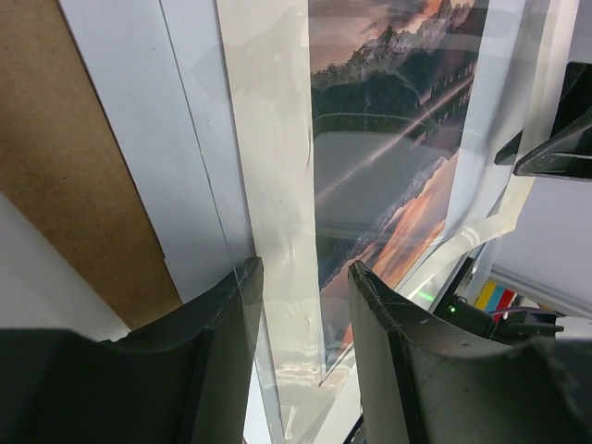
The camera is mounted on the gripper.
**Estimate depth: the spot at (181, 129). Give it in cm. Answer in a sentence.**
Measured from the camera, the spot at (181, 129) is 10.5 cm away.

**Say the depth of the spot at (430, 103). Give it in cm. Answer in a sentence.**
The z-distance from the camera to the spot at (430, 103) is 23.0 cm.

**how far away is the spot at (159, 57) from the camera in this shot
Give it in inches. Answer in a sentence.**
The spot at (159, 57) has a depth from the camera of 3.7 in.

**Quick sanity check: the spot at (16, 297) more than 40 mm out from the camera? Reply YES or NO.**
YES

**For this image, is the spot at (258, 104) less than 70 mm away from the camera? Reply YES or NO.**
NO

